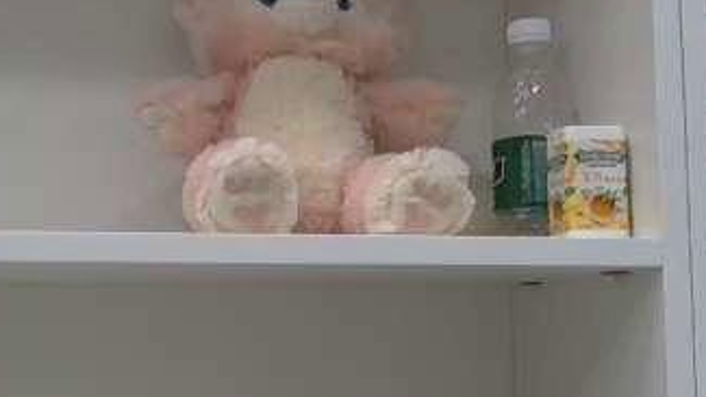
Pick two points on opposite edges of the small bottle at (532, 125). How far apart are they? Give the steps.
True size ≈ 4.7 cm
Edges: (494, 125), (559, 125)
Size in the image = 559 − 494 = 65 px
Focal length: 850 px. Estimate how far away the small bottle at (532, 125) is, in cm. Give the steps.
Depth = focal length × true size / size in the image = 850 × 4.7 / 65 = 61.5 cm
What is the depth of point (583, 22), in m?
0.638
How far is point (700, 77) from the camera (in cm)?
54.5
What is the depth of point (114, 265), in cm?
52.4
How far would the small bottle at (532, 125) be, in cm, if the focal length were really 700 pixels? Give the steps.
Depth = focal length × true size / size in the image = 700 × 4.7 / 65 = 50.6 cm
